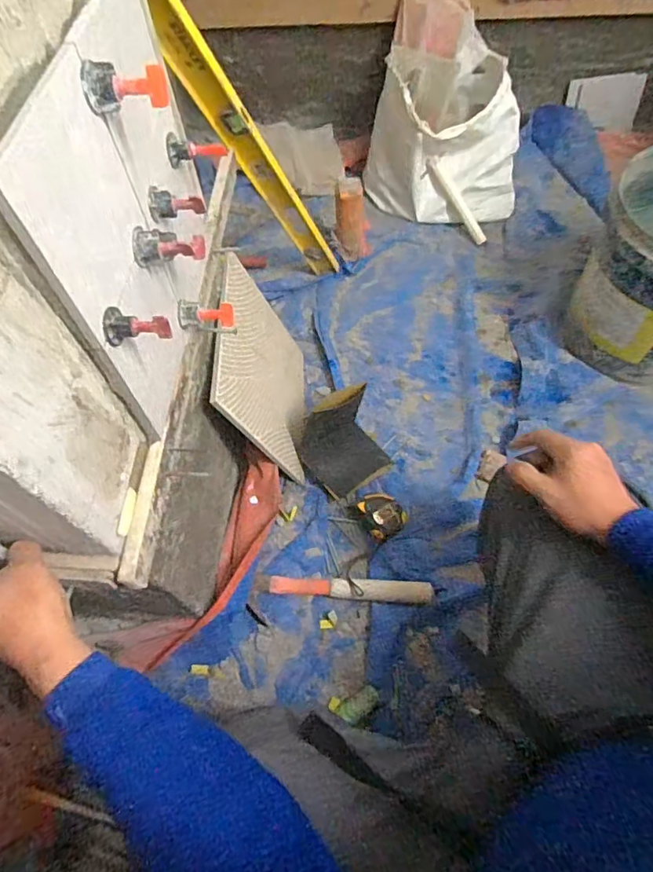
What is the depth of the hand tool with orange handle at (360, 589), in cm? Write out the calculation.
Opposite edges: (267, 585), (434, 594)
Real size ≈ 26.5 cm
Size in the image = √((434 − 267)² + (594 − 585)²) = 167 px
Focal length ≈ 520 px
Distance from the camera = focal length × real size ÷ size in the image = 520 × 26.5 ÷ 167 = 82.5 cm
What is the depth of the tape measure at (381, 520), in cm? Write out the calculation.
Opposite edges: (366, 495), (394, 536)
Real size ≈ 8.3 cm
Size in the image = √((394 − 366)² + (536 − 495)²) = 50 px
Distance from the camera = focal length × real size ÷ size in the image = 520 × 8.3 ÷ 50 = 86.3 cm
